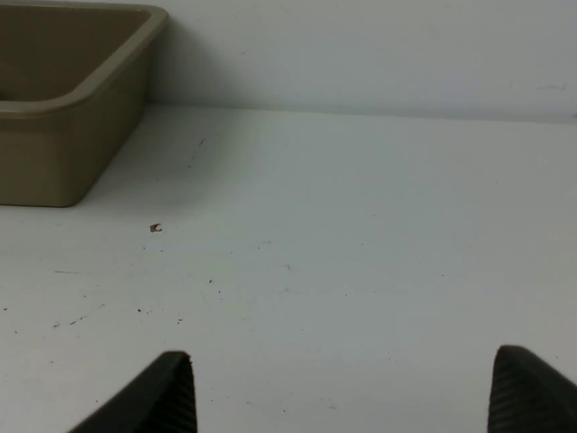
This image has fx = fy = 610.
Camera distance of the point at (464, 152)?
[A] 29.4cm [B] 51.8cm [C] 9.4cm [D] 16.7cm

[B] 51.8cm

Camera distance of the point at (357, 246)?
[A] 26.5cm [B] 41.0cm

[B] 41.0cm

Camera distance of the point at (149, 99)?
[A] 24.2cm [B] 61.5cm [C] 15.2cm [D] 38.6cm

[B] 61.5cm

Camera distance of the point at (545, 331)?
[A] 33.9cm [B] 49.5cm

[A] 33.9cm

